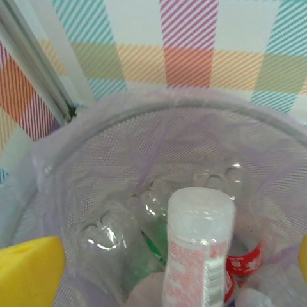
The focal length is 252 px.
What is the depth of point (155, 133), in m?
0.24
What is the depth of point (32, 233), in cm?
18.1
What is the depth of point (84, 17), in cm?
40.8
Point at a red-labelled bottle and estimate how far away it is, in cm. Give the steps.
Position in the image: (198, 236)
Opposite edges: (167, 246), (228, 250)
Size in the image = √((228 - 167)² + (250 - 246)²) = 61 px
Actual size ≈ 5.0 cm
Distance = focal length · actual size / size in the image = 252 · 5.0 / 61 = 20.7 cm
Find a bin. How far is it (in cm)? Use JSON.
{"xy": [189, 109], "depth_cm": 22.5}
